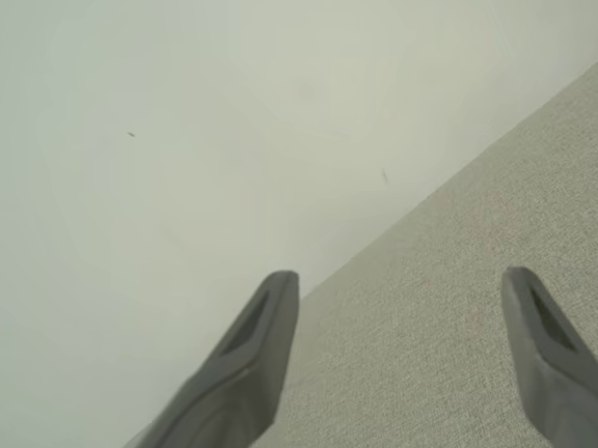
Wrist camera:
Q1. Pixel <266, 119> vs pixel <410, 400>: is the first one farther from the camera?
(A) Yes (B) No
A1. (A)

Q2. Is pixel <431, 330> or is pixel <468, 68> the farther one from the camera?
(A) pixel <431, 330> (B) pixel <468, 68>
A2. (B)

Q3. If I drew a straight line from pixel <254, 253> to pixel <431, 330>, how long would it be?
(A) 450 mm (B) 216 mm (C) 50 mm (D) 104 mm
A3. (A)

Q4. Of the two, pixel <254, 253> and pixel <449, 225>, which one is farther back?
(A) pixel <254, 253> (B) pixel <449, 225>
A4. (A)

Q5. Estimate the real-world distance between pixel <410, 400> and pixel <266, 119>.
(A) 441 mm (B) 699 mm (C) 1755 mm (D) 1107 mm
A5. (A)

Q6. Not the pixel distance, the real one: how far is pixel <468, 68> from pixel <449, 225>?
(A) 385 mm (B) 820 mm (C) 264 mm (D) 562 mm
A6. (C)

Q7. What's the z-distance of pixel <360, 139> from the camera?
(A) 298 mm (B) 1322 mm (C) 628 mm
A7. (C)

